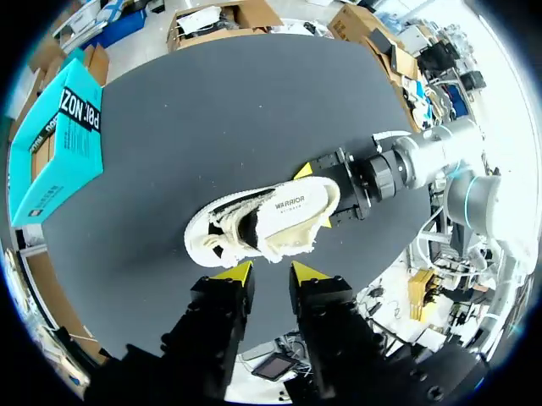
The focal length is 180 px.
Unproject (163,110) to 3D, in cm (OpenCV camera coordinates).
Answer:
(-20.4, -16.5, 26.0)

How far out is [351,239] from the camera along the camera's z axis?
352 millimetres

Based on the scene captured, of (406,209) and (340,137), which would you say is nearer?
(340,137)

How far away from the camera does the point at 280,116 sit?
31.6cm

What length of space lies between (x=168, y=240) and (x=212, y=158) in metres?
0.161

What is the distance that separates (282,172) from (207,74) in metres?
0.255

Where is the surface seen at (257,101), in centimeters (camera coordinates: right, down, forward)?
(-3.0, -18.4, 30.4)

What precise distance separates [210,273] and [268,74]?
0.405 meters

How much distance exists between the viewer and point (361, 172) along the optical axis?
10.74 inches

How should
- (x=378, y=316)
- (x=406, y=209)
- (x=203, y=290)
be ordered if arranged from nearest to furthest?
(x=203, y=290)
(x=406, y=209)
(x=378, y=316)

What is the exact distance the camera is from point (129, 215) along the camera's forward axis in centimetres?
24.4

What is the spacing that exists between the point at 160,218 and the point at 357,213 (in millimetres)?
340

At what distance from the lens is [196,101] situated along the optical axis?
27.6 cm

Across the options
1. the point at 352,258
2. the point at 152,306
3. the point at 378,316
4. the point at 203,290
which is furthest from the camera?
the point at 378,316

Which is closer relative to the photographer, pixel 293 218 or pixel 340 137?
pixel 293 218

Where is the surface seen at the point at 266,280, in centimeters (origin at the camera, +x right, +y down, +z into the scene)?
(-1.2, 15.0, 30.5)

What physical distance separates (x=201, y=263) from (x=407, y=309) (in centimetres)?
272.6

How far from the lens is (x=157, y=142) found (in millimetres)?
259

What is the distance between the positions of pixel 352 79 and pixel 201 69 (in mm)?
382

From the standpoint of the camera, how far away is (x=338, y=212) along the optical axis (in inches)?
11.86

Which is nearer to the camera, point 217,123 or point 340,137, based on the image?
point 217,123

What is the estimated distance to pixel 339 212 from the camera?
30.1 cm

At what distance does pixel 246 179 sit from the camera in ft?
0.980
